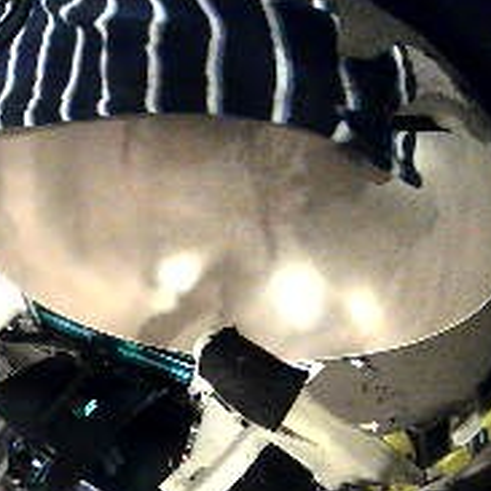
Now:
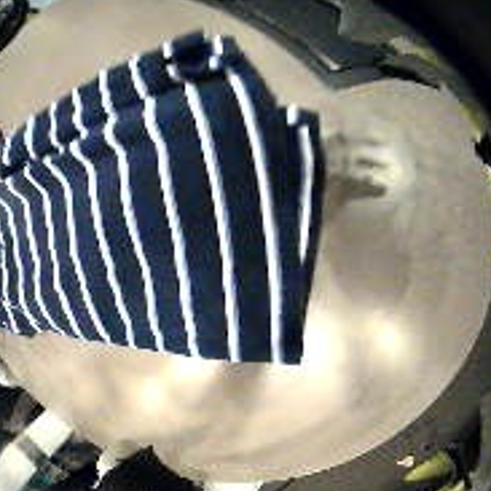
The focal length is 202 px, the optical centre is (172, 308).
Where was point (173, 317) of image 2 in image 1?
moved
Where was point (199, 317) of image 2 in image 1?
moved
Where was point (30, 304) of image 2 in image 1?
moved
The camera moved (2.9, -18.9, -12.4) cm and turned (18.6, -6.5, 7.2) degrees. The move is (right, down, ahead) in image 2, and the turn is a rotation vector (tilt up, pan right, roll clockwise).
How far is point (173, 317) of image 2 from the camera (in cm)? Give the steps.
In image 1: it moved, so can't triangulate
Depth by eye: about 14.1 cm
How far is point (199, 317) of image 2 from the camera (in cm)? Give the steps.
In image 1: it moved, so can't triangulate
Depth by eye: about 13.3 cm
